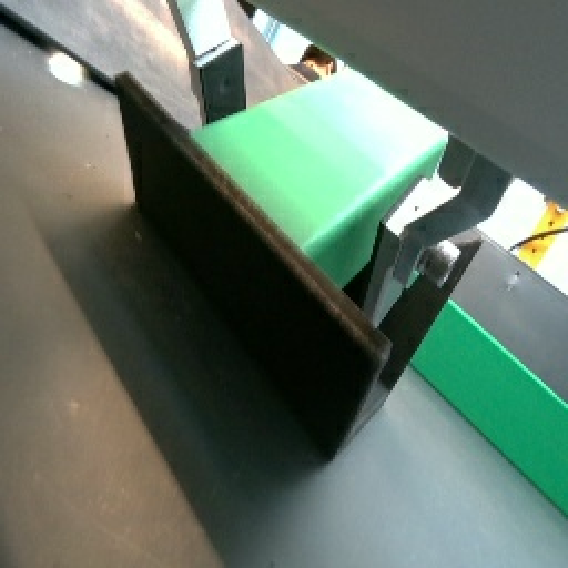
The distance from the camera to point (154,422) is 7.6 cm.
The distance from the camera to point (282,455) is 9.6 cm.
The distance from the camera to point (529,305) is 50.3 cm.
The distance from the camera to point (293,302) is 9.2 cm.
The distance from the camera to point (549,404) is 25.2 cm.
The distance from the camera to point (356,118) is 14.8 cm.
